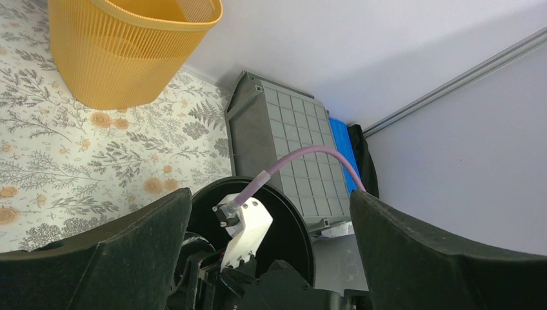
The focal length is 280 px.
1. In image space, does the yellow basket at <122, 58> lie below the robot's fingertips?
No
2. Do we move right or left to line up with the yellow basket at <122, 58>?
Left
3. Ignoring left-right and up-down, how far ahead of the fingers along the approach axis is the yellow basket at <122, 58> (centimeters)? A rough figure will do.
35 centimeters
